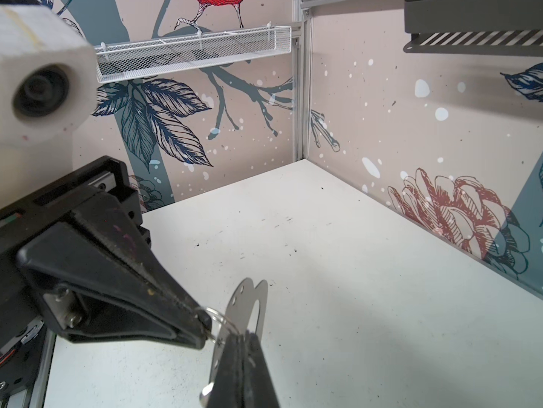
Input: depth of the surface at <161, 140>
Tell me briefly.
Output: Measured from the camera, the surface at <161, 140> is 67.6 cm away.
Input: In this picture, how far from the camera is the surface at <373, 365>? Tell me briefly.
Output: The range from the camera to the surface at <373, 365> is 36.0 cm.
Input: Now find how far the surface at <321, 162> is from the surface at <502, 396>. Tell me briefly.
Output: The straight-line distance between the surface at <502, 396> and the surface at <321, 162> is 63.3 cm.
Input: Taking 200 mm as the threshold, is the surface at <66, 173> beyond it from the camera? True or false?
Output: false
